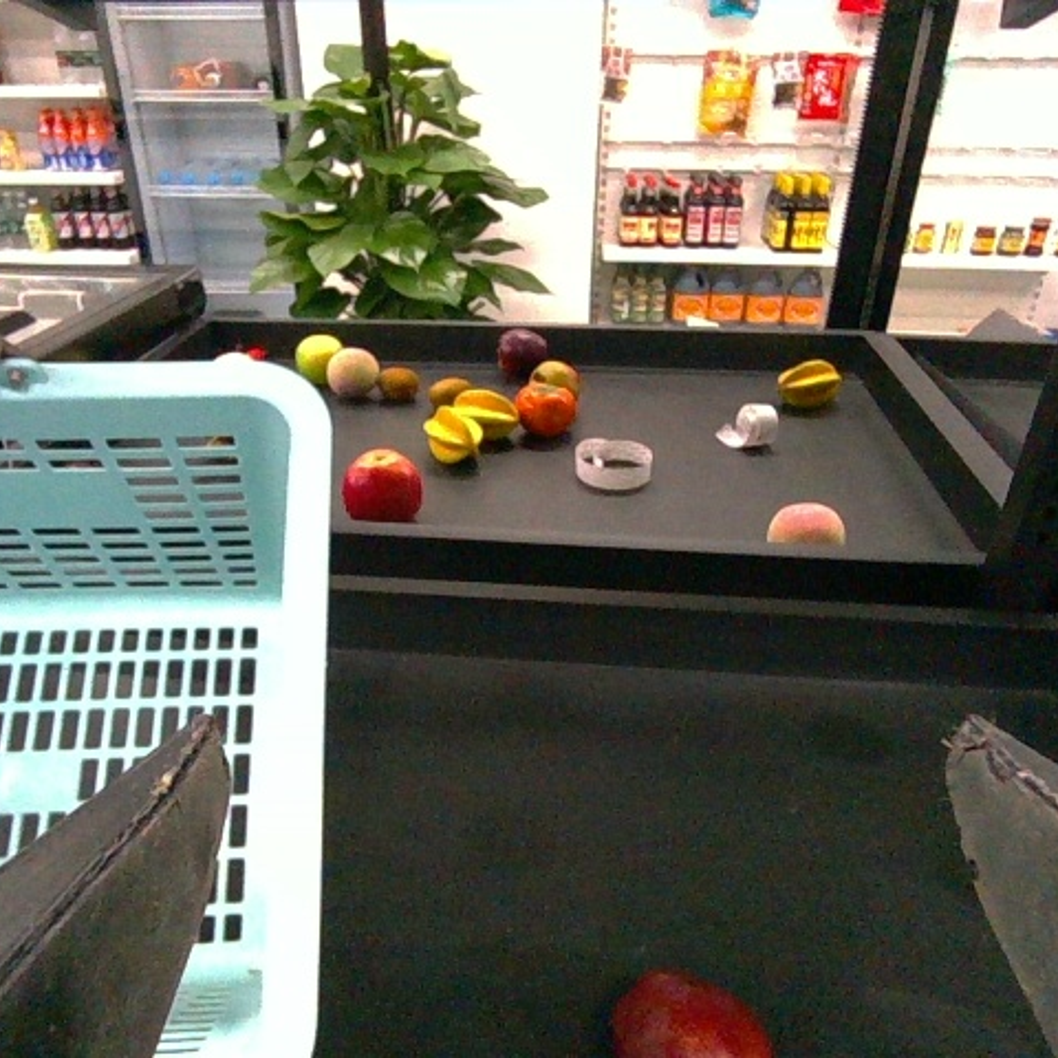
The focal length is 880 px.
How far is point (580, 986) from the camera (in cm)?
55.1
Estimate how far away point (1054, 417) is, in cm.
72.2
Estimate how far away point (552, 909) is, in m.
0.603
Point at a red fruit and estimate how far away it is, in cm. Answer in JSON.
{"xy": [675, 1015], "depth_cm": 49.0}
